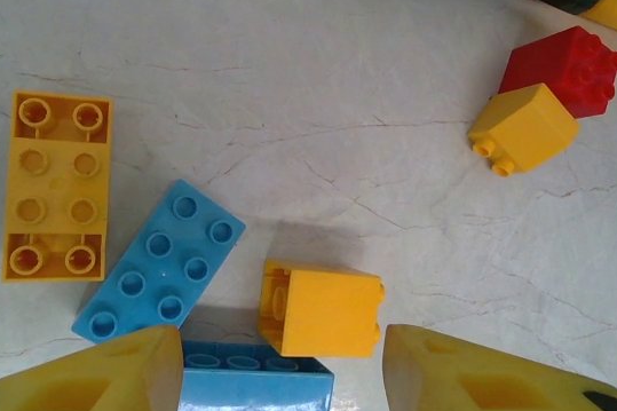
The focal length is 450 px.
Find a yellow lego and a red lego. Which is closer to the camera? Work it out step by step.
Yellow lego: at (319, 310), depth ≈ 16.7 cm
Red lego: at (571, 61), depth ≈ 20.6 cm
Compare the depths: 16.7 < 20.6
Closer: yellow lego
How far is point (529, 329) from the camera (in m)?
0.24
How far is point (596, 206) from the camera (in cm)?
26.3
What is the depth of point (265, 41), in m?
0.20
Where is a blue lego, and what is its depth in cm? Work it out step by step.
Position in the image: (189, 235)
Endpoints: (124, 253), (194, 303)
Size in pixels = √((194 - 124)² + (303 - 253)²) = 86 px
Real size ≈ 3.1 cm
Depth = focal length · real size / size in pixels = 450 · 3.1 / 86 = 16.2 cm
